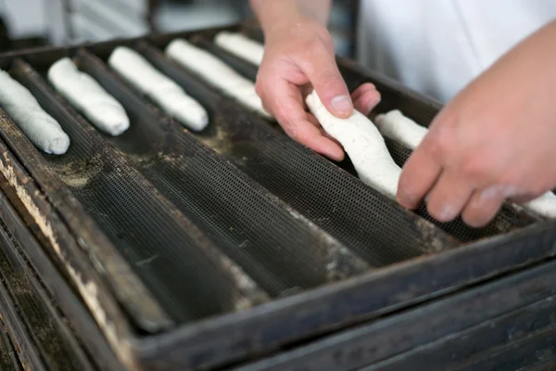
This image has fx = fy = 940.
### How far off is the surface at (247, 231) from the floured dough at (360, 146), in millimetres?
156 millimetres

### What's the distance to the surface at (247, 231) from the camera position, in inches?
34.0 inches

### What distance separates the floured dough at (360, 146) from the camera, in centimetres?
93.8 centimetres

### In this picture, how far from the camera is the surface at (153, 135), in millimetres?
1031 millimetres

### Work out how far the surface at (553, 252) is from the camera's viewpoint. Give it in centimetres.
79.1 centimetres

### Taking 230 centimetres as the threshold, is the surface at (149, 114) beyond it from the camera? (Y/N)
N

